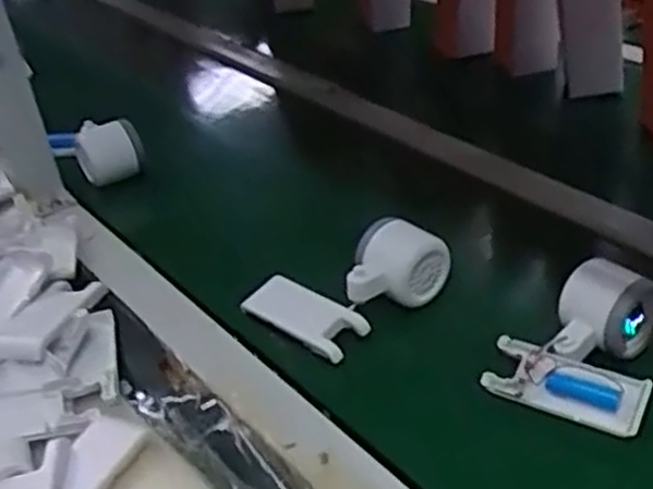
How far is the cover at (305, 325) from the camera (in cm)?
61.5
